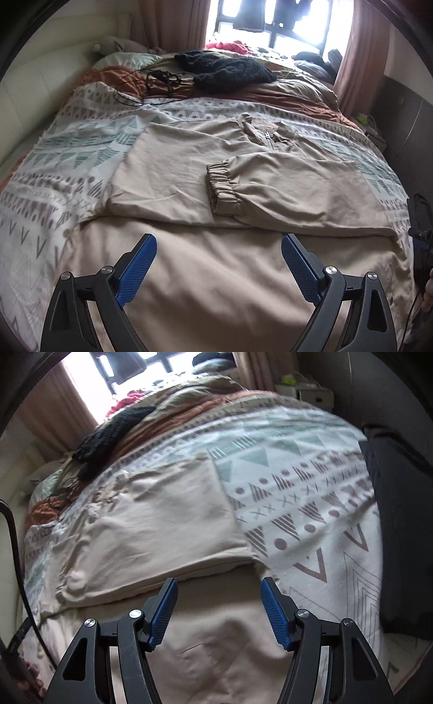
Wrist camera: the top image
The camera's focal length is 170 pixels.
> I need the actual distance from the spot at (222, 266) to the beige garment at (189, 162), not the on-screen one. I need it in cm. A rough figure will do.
21 cm
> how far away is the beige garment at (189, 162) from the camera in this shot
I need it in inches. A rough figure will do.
13 in
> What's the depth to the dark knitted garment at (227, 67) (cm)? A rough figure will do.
63 cm
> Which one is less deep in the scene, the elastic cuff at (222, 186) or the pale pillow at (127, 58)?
The elastic cuff
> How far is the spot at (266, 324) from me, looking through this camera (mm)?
118 mm
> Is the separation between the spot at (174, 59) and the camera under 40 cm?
No
